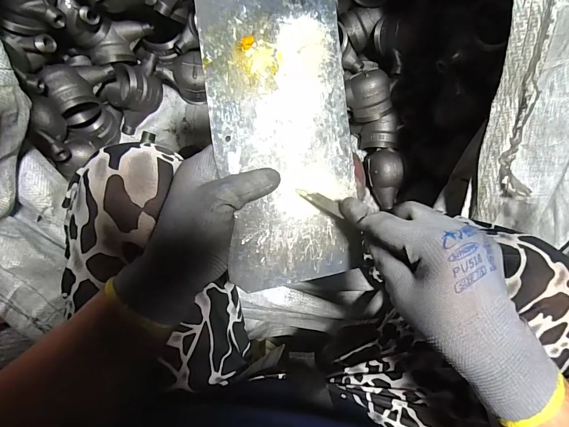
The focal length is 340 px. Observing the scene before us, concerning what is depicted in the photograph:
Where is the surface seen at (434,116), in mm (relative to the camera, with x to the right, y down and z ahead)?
(272, -176, 607)

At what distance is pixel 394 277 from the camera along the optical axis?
23.2 cm

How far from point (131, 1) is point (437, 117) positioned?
0.570 m

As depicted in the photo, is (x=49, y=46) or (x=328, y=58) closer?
(x=328, y=58)

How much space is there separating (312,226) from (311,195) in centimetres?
2.7

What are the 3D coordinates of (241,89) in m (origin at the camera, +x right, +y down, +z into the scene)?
(-0.033, -0.094, 0.258)

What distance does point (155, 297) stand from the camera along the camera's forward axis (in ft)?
0.747

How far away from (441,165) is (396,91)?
162 mm

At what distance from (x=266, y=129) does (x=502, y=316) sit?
205mm

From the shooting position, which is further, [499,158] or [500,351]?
[499,158]

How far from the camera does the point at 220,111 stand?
25.3 cm

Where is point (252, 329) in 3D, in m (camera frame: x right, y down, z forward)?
(-0.054, 0.199, 0.599)

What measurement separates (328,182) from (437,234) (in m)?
0.105

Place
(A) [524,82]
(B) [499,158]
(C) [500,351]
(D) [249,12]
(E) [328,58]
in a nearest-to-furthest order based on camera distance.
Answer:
(C) [500,351] → (D) [249,12] → (E) [328,58] → (A) [524,82] → (B) [499,158]

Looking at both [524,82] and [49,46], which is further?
[49,46]

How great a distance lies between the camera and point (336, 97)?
288 millimetres

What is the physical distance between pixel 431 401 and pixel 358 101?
0.481 metres

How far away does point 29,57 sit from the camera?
54.3 centimetres

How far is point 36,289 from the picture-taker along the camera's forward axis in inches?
15.63

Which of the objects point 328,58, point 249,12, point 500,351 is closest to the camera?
point 500,351

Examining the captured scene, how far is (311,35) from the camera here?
27.7 centimetres

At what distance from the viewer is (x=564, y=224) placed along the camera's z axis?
0.492 meters

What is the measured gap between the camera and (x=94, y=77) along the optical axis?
612 mm
